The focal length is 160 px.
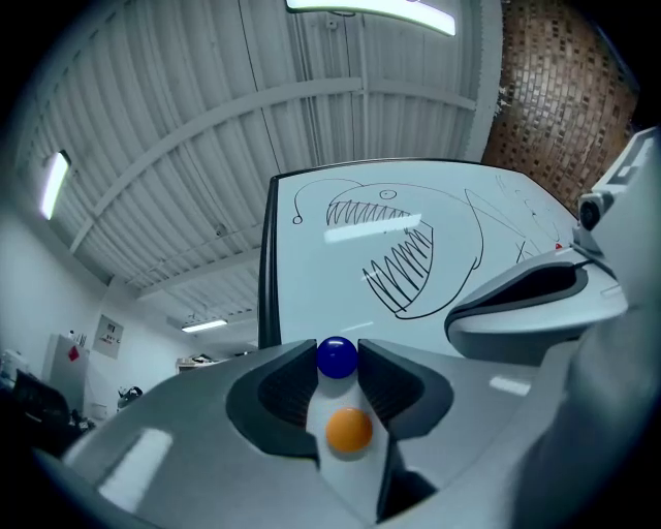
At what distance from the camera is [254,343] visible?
3.050m

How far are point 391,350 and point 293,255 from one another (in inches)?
5.21

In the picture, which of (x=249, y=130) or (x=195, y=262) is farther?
(x=195, y=262)

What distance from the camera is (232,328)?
8.725 ft

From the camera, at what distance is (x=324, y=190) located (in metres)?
0.259

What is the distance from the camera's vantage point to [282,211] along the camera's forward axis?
0.749 feet

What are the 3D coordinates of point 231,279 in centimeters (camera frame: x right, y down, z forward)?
(-144.7, 22.3, 200.1)

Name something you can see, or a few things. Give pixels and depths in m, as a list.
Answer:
- magnet (337,356): 0.099 m

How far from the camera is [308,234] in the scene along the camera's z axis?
7.44 inches

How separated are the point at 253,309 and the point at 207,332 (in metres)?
1.200

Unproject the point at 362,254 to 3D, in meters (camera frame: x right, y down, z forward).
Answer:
(0.031, -0.010, 0.162)

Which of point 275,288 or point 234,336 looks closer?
point 275,288

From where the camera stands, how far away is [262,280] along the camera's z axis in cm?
14.7

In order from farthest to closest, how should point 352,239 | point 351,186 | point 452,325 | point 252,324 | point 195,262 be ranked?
point 252,324, point 195,262, point 351,186, point 352,239, point 452,325

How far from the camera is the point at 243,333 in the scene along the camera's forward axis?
9.167ft

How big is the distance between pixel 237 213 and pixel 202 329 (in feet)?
8.134

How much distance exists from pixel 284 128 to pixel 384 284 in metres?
1.505

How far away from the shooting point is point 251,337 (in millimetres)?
2916
